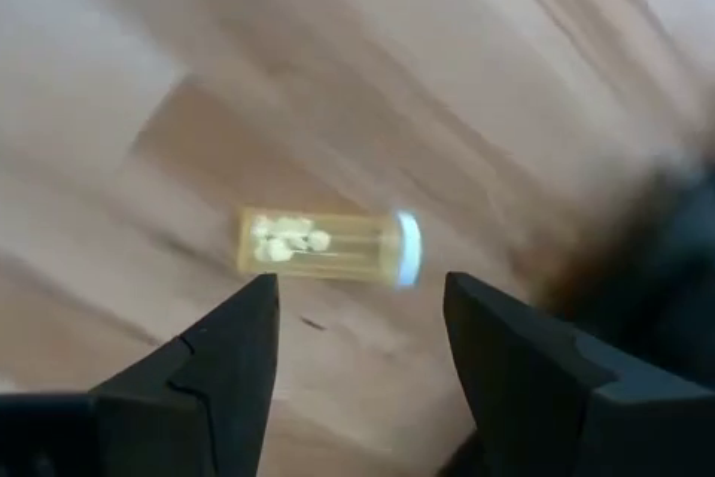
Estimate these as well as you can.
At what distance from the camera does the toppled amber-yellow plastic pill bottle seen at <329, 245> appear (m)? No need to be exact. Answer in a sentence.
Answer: The toppled amber-yellow plastic pill bottle seen at <329, 245> sits 0.19 m from the camera.
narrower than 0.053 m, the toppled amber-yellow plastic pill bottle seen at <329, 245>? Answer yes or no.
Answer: yes
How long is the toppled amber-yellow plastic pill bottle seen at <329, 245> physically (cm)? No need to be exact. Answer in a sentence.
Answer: In the real world, the longest dimension of the toppled amber-yellow plastic pill bottle seen at <329, 245> is about 7 cm.
